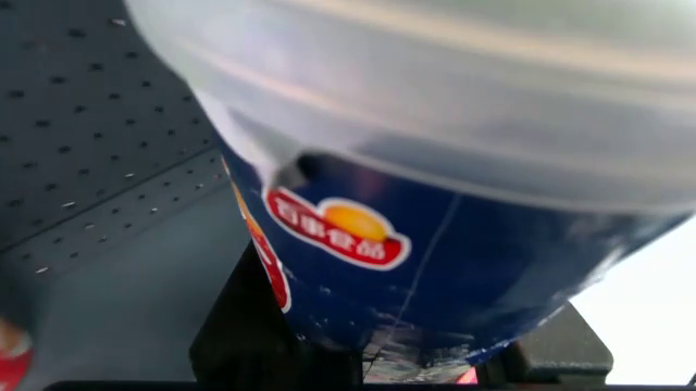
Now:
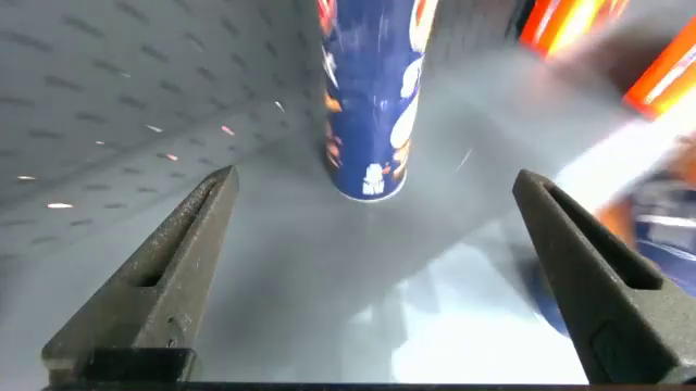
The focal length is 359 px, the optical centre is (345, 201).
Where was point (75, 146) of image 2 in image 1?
[96, 182]
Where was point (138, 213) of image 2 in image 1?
[141, 234]
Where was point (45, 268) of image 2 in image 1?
[69, 282]
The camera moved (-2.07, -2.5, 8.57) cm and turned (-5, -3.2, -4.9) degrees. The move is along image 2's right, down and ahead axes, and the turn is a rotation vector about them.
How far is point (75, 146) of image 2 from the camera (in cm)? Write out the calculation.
In image 1: (96, 182)
Lens distortion: small
Without the rotation = (96, 182) rotated by (5, 3.2, 4.9) degrees = (126, 132)
Parallax in x = 126 − 75 = 51 px
Pixels from centre = 126 − 345 = -219 px
Depth = (focal length × move right − pixels from centre × move ahead) / parallax = (359 × (-2.07) − (-219) × 8.57) / 51 = (-743.13 − (-1876.83)) / 51 = 1133.7 / 51 = 22.2 cm
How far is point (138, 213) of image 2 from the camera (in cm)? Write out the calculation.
In image 1: (141, 234)
Lens distortion: small
Without the rotation = (141, 234) rotated by (5, 3.2, 4.9) degrees = (166, 186)
Parallax in x = 166 − 138 = 28 px
Pixels from centre = 166 − 345 = -179 px
Depth = (focal length × move right − pixels from centre × move ahead) / parallax = (359 × (-2.07) − (-179) × 8.57) / 28 = (-743.13 − (-1534.03)) / 28 = 790.9 / 28 = 28.2 cm
